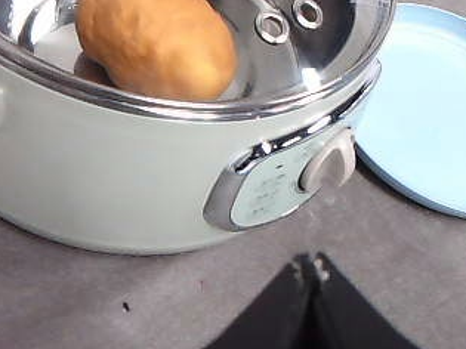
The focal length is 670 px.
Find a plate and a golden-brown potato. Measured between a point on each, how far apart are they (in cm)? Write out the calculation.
Plate: pixel (463, 116), depth ~ 51.5 cm
Golden-brown potato: pixel (156, 33), depth ~ 33.0 cm
Difference across the image ~ 19.7 cm
Depth difference = 51.5 - 33.0 = 18.5 cm
Total distance = sqrt(difference across the image**2 + depth difference**2) = sqrt(19.7**2 + 18.5**2) = 27.0 cm
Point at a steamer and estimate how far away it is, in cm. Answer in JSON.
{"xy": [122, 141], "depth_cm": 26.7}
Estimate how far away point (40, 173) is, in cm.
28.9
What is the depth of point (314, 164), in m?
0.324
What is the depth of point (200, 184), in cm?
29.6
